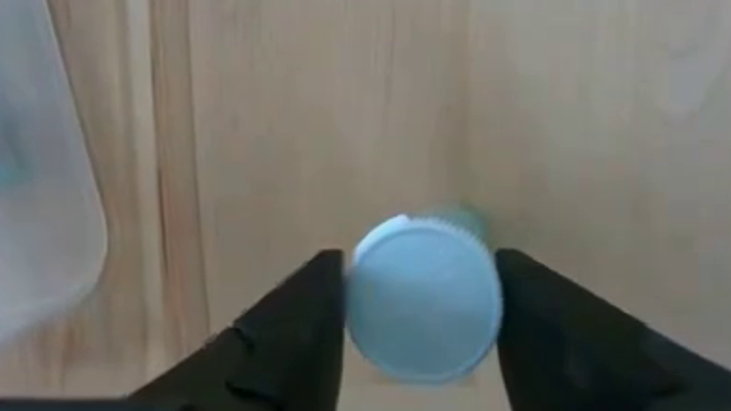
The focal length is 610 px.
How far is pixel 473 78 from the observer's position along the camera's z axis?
6.16 inches

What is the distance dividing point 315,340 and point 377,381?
0.097 m

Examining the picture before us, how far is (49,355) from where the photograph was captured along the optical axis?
186mm

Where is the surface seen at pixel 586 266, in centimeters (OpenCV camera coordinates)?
(5.6, 1.5, 15.6)

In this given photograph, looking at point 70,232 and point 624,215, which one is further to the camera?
point 70,232

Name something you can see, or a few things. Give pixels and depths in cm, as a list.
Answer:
- white round cap [424,298]: 9.4 cm

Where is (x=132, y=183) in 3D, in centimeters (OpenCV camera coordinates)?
(-6.7, -0.6, 17.6)

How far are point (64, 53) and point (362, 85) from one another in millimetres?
89

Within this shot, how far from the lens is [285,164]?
0.167m

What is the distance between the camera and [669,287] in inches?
6.01

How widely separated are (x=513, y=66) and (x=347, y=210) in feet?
0.188

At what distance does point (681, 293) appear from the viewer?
0.152 metres

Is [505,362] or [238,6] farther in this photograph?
[238,6]

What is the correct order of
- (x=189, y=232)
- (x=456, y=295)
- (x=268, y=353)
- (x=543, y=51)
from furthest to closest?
(x=189, y=232) → (x=543, y=51) → (x=456, y=295) → (x=268, y=353)

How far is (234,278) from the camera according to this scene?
0.173m

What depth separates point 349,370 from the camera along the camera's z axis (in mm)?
170

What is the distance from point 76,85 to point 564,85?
0.449 feet

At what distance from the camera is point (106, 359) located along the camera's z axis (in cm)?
18.2
